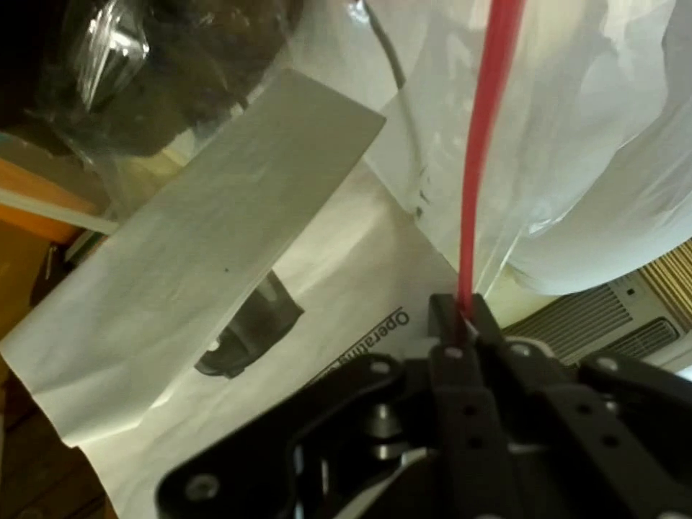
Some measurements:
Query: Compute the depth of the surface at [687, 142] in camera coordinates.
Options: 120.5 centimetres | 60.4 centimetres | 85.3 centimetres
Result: 60.4 centimetres
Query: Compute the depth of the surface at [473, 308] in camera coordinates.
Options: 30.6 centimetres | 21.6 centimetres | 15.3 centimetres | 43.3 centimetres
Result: 15.3 centimetres
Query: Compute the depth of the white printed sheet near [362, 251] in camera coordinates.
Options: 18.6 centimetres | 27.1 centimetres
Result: 18.6 centimetres
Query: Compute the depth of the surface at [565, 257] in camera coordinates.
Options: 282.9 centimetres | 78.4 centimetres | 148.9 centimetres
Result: 78.4 centimetres
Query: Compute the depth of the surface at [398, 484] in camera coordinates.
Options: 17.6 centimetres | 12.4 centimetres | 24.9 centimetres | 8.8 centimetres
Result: 8.8 centimetres
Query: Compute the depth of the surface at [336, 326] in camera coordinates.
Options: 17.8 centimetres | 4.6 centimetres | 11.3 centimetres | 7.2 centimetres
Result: 17.8 centimetres
